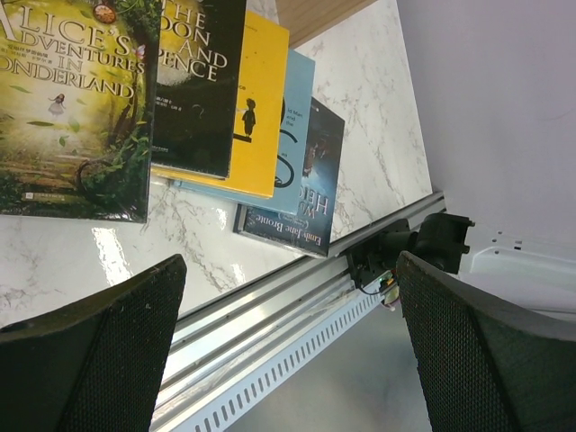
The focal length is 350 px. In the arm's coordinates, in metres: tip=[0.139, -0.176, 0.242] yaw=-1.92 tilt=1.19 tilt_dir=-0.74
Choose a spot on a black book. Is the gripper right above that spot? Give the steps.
Black book: pixel (202, 31)
Spot straight below the gripper: (110, 266)
Error right in the picture ≈ 0.055 m
Error up in the picture ≈ 0.236 m
Picture right, in the arm's axes = (cos(yaw), sin(yaw)) = (cos(-1.92), sin(-1.92)) = (-0.342, -0.940)
Picture up, in the arm's axes = (-sin(yaw), cos(yaw)) = (0.940, -0.342)
Move = error right × picture right + error up × picture up = 0.055 × (-0.342, -0.940) + 0.236 × (0.940, -0.342) = (0.203, -0.132) m
New position = tip + move = (0.139, -0.176) + (0.203, -0.132) = (0.342, -0.308) m
Length of the move = √(0.203² + (-0.132)²) = 0.242 m
Lined up (within 0.02 m)? 0.242 ≥ 0.02, so no
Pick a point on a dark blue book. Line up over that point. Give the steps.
Dark blue book: pixel (304, 231)
Spot straight below the gripper: (110, 266)
Error right in the picture ≈ 0.231 m
Error up in the picture ≈ 0.048 m
Picture right, in the arm's axes = (cos(yaw), sin(yaw)) = (cos(-1.92), sin(-1.92)) = (-0.342, -0.940)
Picture up, in the arm's axes = (-sin(yaw), cos(yaw)) = (0.940, -0.342)
Move = error right × picture right + error up × picture up = 0.231 × (-0.342, -0.940) + 0.048 × (0.940, -0.342) = (-0.034, -0.234) m
New position = tip + move = (0.139, -0.176) + (-0.034, -0.234) = (0.105, -0.410) m
Length of the move = √((-0.034)² + (-0.234)²) = 0.236 m
Lined up to begin with (within 0.02 m)? 0.236 ≥ 0.02, so no
